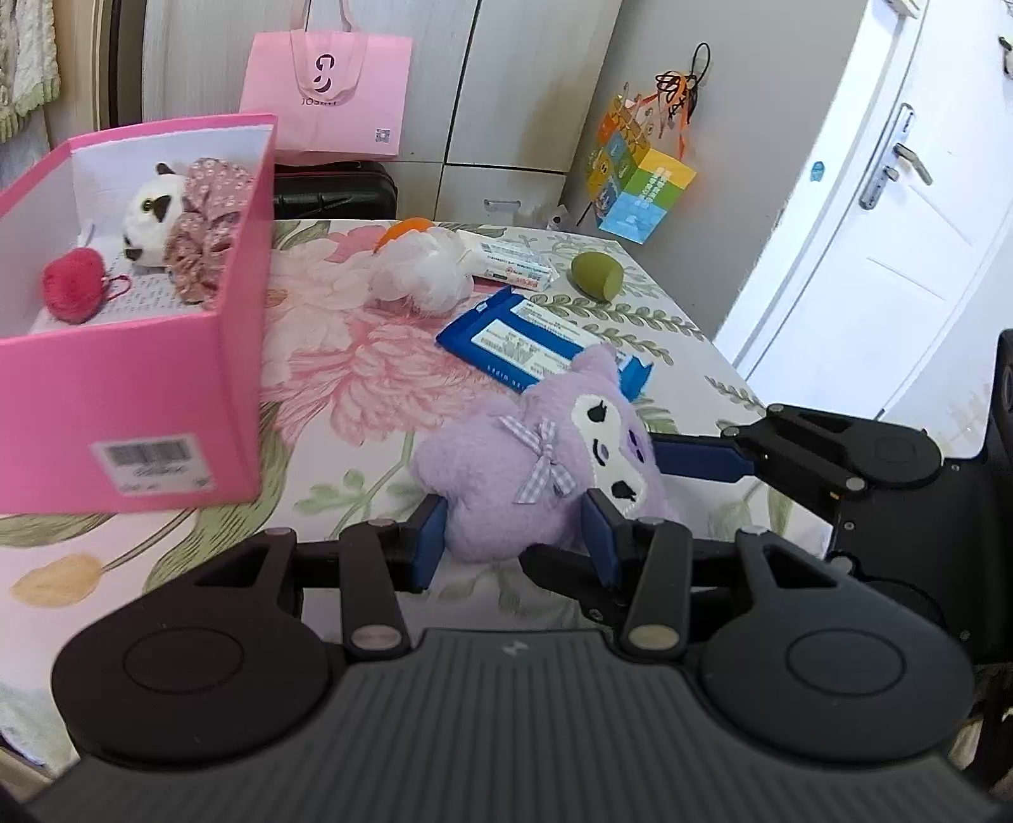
Is the green sponge under 2 cm wide?
nope
Quick one: in the image, is the green sponge down or up from the pink box at x=118, y=404?
up
Moving the pink box at x=118, y=404 horizontally to reach the green sponge: right or left?
right
The pink box at x=118, y=404 is the destination. Which way should the gingham bow be pushed: left or right?
left
I need the pink box at x=118, y=404 at the purple plush toy. Do I move it left or right in the picture?
right
Moving the gingham bow so it sits at the green sponge: farther from the camera, or closer to the camera?
farther
